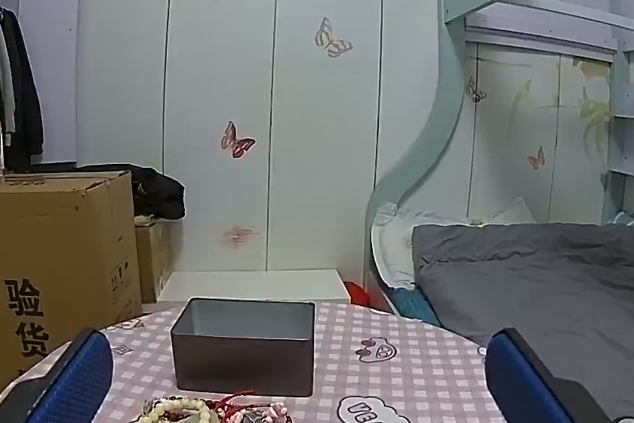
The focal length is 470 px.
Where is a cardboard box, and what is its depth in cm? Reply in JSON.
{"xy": [154, 247], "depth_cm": 144.6}
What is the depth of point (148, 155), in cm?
166.0
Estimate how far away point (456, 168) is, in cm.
173.6
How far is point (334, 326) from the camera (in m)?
0.602
